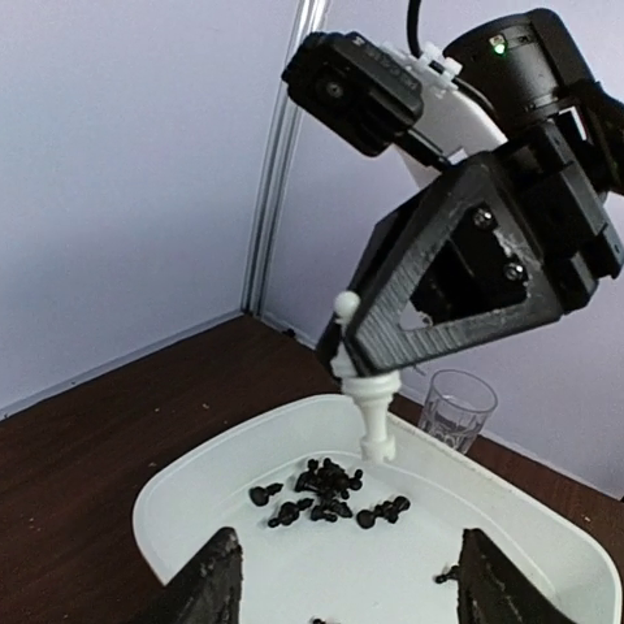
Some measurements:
Q: Could you work out the full three-part move from my fingertips to the white tray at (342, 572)? Tell me briefly.
A: Looks like 0.2 in left, 9.8 in down and 6.2 in forward.
